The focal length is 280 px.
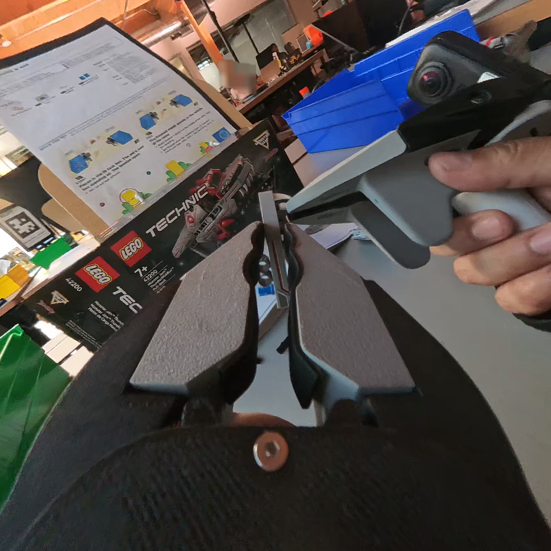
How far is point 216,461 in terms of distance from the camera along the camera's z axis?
5.1 centimetres

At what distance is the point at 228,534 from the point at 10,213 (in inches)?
105.69

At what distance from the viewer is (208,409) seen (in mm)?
61

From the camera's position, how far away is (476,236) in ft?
0.46

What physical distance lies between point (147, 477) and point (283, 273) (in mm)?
105

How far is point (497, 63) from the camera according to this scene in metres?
0.17

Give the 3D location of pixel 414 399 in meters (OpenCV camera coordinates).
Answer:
(0.030, 0.026, 0.064)

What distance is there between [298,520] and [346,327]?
1.73 inches

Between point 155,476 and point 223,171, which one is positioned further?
point 223,171

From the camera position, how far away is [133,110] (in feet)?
1.52

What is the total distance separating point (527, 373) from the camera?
0.499 feet

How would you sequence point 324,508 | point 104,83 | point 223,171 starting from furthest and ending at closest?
point 104,83 → point 223,171 → point 324,508

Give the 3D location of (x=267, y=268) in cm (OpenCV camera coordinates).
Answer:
(-0.5, -0.5, 14.4)

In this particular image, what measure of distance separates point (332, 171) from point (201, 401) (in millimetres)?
120

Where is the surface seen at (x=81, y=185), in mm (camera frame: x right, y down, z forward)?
(-296, -140, 418)

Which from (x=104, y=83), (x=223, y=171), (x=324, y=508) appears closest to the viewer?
(x=324, y=508)

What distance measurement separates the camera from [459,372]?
0.228ft

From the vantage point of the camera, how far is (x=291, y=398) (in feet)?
0.71

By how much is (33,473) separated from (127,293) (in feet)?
0.97

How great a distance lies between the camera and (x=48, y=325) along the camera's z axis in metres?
1.58

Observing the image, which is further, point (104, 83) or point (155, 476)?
point (104, 83)

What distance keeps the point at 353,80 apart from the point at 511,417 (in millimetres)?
728

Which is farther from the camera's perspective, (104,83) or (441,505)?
(104,83)
